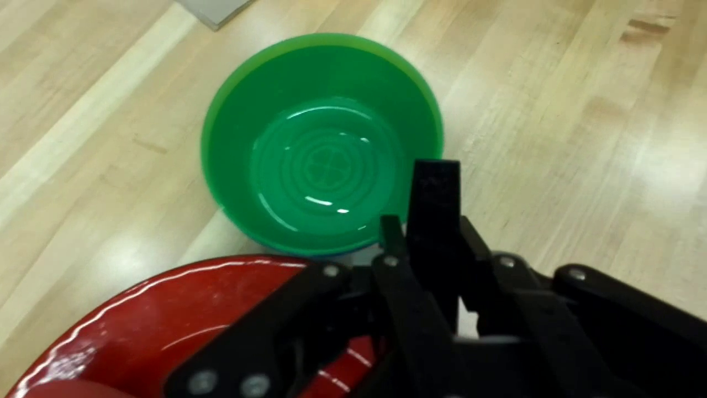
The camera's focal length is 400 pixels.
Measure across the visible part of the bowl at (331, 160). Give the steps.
Real span ~ 12.3 cm
Edges: (261, 244), (375, 42)
Apparent span = sqrt((375 - 261)**2 + (244 - 42)**2) = 232 px
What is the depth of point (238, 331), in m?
0.093
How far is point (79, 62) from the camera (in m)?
0.298
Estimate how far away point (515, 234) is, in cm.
24.0
